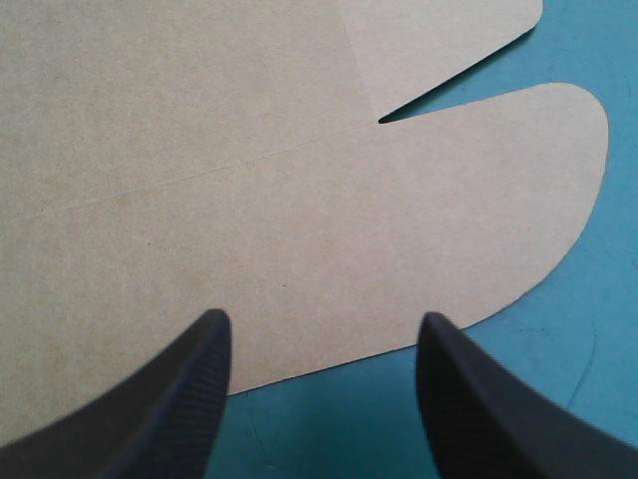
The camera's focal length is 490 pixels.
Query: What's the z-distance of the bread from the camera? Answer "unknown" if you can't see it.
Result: unknown
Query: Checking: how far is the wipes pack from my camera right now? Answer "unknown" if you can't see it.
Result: unknown
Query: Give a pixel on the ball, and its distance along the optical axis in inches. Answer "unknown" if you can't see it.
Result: unknown
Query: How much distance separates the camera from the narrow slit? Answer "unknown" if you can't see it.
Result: About 9.4 inches
